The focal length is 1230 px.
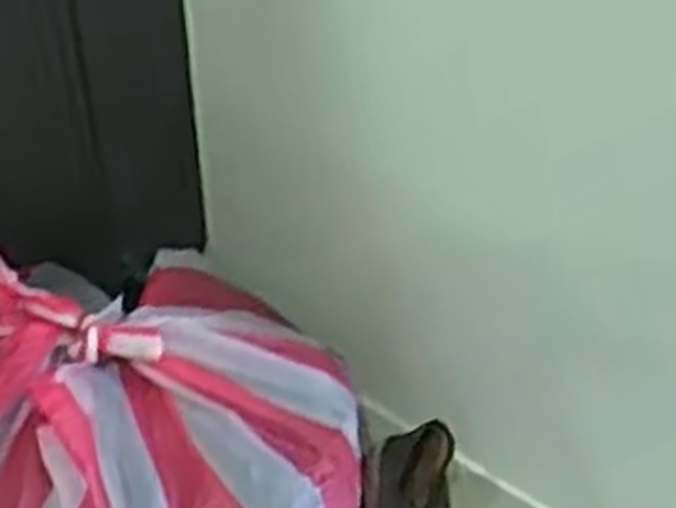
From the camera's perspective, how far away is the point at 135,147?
3.242ft

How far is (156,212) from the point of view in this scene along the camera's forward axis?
3.444ft

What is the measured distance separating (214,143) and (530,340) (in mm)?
323

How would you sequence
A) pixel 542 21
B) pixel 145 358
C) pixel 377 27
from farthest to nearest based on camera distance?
1. pixel 377 27
2. pixel 542 21
3. pixel 145 358

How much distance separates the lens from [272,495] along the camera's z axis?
0.765 m

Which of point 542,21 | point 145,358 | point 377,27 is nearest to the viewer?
point 145,358

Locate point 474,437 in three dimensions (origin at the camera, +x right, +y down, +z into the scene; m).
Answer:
(0.122, 0.165, 1.093)

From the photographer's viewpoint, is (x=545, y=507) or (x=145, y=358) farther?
(x=545, y=507)

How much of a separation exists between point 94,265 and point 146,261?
0.068 m

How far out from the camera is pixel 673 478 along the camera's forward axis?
952mm

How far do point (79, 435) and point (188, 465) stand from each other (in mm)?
75

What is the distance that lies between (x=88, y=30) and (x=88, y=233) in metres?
0.165

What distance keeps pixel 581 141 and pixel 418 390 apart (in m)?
0.315

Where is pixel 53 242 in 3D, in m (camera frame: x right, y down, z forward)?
(-0.222, -0.008, 0.956)

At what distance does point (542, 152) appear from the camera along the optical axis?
3.031 feet

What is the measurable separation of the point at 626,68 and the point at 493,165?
0.150 m

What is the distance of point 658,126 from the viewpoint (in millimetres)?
834

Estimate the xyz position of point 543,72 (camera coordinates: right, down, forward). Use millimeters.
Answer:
(146, -127, 895)

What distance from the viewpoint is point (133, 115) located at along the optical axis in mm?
972

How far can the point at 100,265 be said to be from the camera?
99.7 cm

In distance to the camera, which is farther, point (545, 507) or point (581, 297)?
point (545, 507)

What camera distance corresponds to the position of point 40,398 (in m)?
0.761
